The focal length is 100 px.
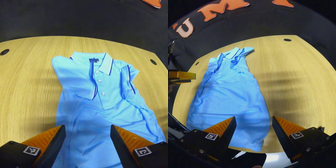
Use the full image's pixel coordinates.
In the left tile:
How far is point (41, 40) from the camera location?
42.1 cm

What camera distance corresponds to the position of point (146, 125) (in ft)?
0.727

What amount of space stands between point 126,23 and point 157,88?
39.5 centimetres

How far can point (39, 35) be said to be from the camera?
427 mm

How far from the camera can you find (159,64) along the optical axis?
48.1 centimetres

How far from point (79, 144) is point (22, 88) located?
0.241 metres

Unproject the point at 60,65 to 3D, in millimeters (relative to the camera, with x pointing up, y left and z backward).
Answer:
(72, 79, -305)

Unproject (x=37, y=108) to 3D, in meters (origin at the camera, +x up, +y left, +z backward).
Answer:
(-0.073, 0.124, -0.223)

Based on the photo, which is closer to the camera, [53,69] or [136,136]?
[136,136]

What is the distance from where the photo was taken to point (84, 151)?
0.171 metres

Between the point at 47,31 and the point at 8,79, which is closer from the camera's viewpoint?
the point at 8,79

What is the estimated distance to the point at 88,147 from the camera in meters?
0.177

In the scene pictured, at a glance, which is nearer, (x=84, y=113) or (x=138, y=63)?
(x=84, y=113)

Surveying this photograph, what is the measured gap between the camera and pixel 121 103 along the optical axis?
10.36 inches

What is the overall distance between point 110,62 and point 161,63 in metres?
0.476

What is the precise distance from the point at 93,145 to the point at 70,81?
0.209 metres

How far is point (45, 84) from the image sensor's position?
270 mm
